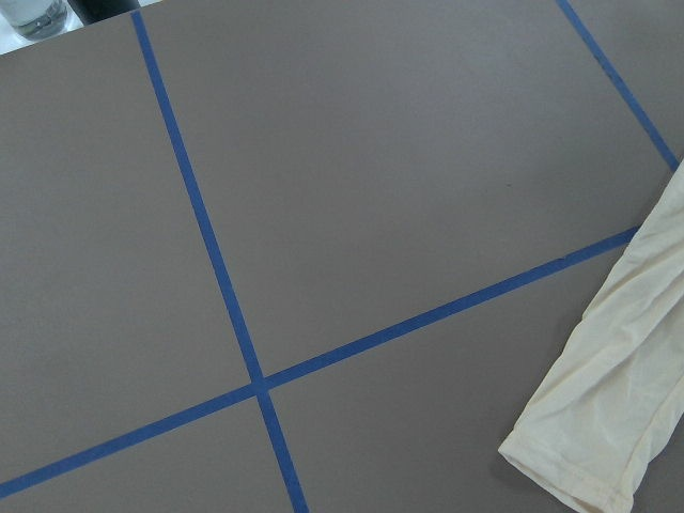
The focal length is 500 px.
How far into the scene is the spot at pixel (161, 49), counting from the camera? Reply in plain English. It's about 48.9 centimetres away.
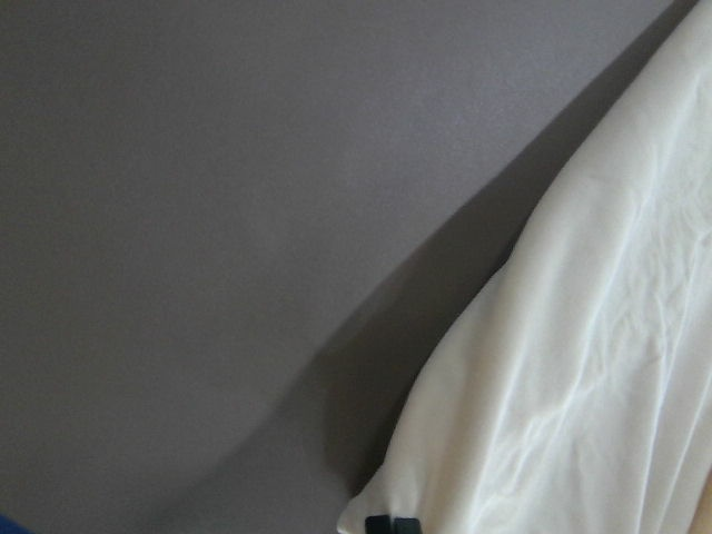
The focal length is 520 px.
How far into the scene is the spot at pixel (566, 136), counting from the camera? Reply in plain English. It's about 21.7 centimetres away.
